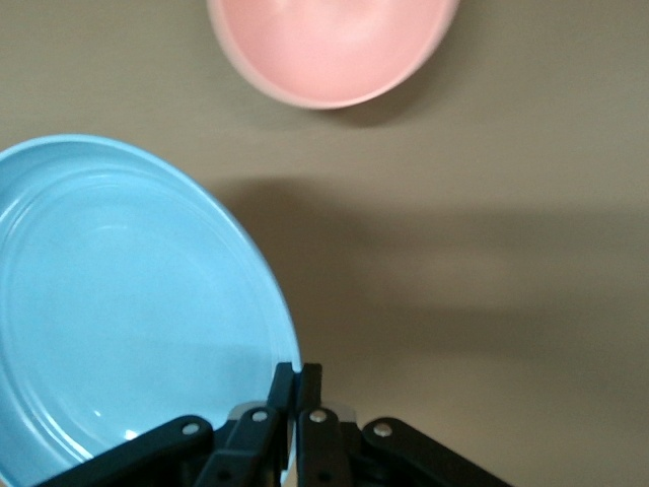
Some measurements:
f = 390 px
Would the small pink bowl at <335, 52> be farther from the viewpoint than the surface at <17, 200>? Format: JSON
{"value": true}
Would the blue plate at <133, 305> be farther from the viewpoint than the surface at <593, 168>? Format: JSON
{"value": false}
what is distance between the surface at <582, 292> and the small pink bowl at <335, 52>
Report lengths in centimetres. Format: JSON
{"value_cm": 23.7}
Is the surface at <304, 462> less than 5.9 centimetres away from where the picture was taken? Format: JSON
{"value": false}
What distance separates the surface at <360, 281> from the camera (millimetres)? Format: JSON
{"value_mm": 298}
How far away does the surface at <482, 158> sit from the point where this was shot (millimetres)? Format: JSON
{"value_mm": 267}
